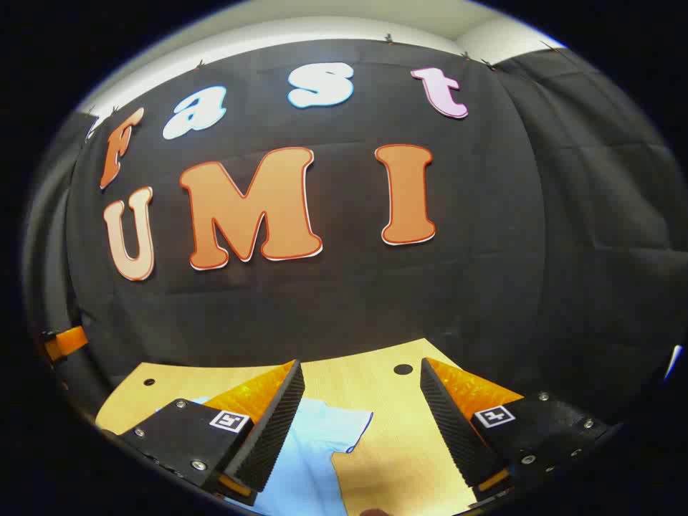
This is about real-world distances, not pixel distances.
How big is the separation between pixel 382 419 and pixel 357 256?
43.1cm

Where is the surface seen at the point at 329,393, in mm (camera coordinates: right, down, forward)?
(-39, 361, 456)

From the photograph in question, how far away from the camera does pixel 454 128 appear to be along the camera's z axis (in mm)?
559

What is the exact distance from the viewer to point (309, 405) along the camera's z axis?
0.411 m

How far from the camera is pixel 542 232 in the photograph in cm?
50.4

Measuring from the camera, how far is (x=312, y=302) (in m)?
0.576

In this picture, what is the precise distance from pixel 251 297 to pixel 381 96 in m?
0.737

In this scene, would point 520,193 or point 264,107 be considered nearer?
point 264,107

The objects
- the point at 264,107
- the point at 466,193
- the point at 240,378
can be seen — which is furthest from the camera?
the point at 466,193

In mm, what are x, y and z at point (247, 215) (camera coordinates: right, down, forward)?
(-227, -114, 500)

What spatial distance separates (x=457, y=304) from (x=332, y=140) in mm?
656

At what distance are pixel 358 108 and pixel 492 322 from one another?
85.2cm

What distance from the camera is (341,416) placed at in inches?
14.41

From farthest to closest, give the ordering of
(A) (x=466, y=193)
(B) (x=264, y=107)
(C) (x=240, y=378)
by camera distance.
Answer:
(A) (x=466, y=193) → (C) (x=240, y=378) → (B) (x=264, y=107)

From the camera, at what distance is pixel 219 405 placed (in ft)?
0.244

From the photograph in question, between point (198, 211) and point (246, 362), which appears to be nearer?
point (198, 211)

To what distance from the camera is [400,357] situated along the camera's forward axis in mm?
572

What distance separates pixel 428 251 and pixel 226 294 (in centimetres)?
55.6

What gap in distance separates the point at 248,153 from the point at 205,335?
22.70 inches

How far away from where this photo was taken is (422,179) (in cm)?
56.5

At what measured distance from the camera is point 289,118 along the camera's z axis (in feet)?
1.570

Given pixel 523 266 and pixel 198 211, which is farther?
pixel 523 266

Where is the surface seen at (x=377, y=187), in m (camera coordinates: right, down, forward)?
(0.082, -0.202, 0.549)
